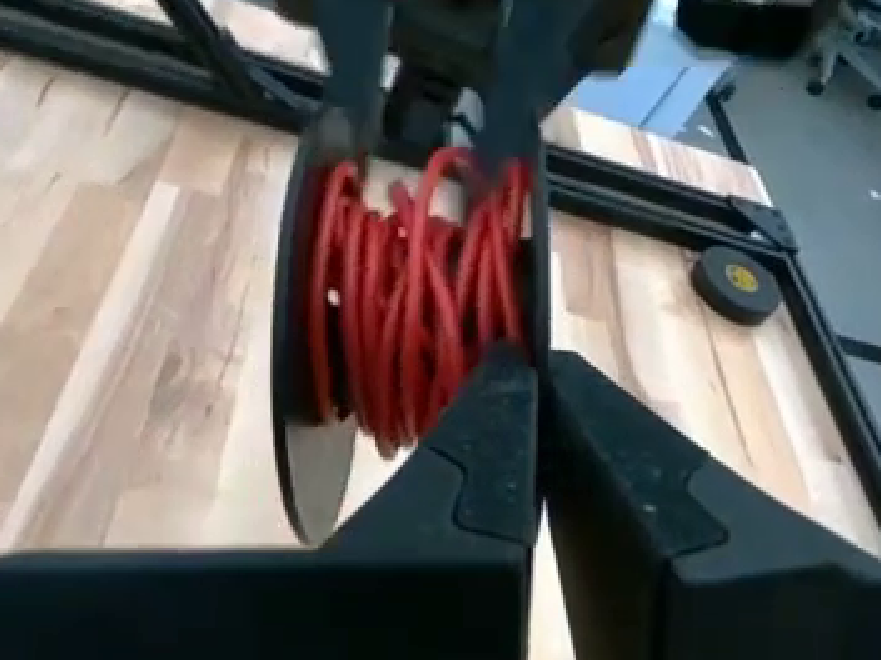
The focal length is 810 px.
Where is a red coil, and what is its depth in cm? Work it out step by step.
Pixel: (434, 311)
Endpoints: (308, 299), (519, 302)
Span in pixels = sqrt((519 - 308)**2 + (302 - 299)**2) = 211 px
Real span ~ 2.9 cm
Depth = focal length * real span / span in pixels = 810 * 2.9 / 211 = 11.1 cm
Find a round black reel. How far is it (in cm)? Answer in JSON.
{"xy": [316, 441], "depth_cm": 11.8}
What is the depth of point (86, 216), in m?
0.514
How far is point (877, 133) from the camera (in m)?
3.307
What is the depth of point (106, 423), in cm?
41.9
